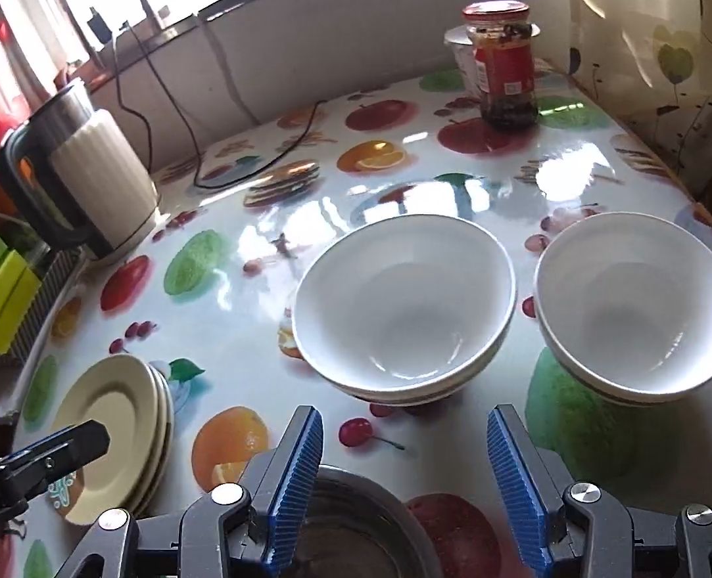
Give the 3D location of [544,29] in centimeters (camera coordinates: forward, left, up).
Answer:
(48.4, -27.8, 41.3)

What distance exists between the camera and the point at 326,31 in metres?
0.52

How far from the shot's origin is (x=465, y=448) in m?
0.20

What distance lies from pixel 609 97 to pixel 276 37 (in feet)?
1.61

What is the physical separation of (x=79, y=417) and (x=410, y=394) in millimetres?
303

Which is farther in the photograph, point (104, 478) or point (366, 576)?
point (104, 478)

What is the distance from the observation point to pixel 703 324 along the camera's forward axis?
15.0 centimetres

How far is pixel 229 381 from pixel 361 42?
0.52 meters

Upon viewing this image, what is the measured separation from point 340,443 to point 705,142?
0.54m

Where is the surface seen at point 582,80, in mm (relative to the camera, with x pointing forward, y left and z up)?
(443, -305, 298)

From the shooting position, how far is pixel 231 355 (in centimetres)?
30.2

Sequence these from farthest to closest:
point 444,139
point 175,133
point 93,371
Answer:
1. point 175,133
2. point 444,139
3. point 93,371

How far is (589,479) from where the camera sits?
164 millimetres

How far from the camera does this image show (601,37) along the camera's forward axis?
1.257ft

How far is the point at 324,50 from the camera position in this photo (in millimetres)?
546

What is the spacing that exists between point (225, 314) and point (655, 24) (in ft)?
1.88

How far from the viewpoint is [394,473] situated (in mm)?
205

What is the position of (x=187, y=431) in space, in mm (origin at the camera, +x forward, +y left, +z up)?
(270, 128, -103)

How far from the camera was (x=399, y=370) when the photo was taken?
0.21m

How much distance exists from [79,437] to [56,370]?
340 mm

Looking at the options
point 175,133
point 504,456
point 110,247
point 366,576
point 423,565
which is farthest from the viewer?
point 175,133

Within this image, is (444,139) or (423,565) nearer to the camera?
(423,565)

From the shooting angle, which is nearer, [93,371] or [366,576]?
[366,576]
